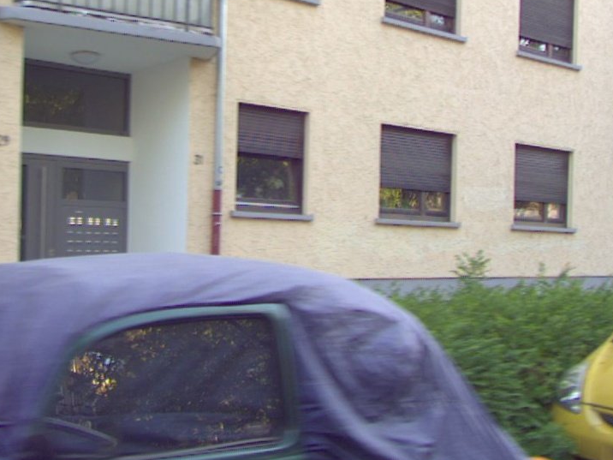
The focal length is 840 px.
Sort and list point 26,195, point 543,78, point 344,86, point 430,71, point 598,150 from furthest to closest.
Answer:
1. point 598,150
2. point 543,78
3. point 430,71
4. point 344,86
5. point 26,195

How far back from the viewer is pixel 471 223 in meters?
13.9

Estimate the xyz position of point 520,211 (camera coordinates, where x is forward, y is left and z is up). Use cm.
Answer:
(1499, -354, 30)

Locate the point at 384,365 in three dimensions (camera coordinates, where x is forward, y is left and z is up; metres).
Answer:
(2.85, -0.25, -0.43)

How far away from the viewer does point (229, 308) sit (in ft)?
8.29

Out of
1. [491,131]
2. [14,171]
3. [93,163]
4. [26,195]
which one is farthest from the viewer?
[491,131]

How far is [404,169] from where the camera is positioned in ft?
42.2

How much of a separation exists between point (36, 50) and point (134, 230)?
2.47 meters

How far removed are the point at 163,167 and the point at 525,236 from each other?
7.12 meters

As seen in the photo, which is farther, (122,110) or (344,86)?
(344,86)

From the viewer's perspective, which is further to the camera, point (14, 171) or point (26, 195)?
point (26, 195)

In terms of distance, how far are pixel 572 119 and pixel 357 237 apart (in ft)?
18.7

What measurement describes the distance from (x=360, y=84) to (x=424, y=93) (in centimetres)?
134

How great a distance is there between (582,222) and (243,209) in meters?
7.98

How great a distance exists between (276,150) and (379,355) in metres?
8.42

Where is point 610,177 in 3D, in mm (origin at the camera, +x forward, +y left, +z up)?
(16696, -5527, 920)

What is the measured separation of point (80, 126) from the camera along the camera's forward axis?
10362mm

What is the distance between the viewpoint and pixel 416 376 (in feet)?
9.91

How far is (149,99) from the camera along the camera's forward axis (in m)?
10.5

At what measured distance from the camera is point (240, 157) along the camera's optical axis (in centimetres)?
1224

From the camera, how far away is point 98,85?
11.2 metres

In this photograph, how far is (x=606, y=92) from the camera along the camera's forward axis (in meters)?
16.5

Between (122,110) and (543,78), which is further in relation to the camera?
(543,78)
